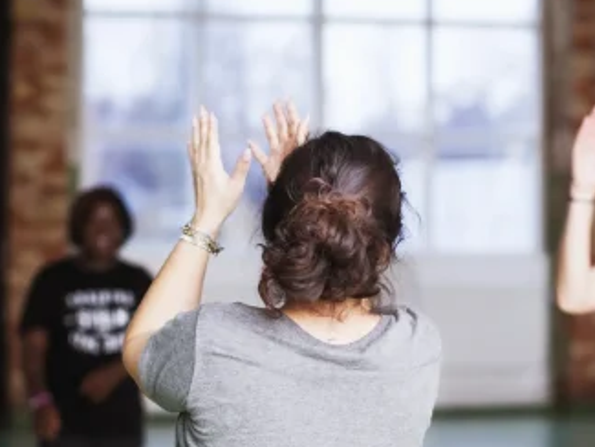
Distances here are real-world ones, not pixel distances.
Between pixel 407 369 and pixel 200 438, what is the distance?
0.27 meters

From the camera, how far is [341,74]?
1134 cm

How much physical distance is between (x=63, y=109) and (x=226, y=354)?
887 cm

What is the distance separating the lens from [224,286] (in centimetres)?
1103

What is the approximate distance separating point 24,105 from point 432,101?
8.94 feet

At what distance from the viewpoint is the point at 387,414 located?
6.73 ft

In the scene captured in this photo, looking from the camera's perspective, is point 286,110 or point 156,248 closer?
point 286,110

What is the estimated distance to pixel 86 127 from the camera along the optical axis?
10.9m

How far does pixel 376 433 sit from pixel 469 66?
9676mm

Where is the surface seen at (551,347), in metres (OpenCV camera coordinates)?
(1.72, 0.83, 11.57)

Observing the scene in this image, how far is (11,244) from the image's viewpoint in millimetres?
10590

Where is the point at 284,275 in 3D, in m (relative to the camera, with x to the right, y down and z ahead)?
(-0.01, 0.06, 1.96)

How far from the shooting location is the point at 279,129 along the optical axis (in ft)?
7.35

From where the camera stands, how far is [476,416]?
36.5ft

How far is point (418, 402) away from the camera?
82.3 inches

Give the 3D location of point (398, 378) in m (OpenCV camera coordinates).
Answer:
(0.12, 0.19, 2.07)

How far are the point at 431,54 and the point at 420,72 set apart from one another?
0.47ft

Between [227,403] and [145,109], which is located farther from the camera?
[145,109]

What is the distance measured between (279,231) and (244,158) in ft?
0.47

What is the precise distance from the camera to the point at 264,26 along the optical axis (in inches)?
441
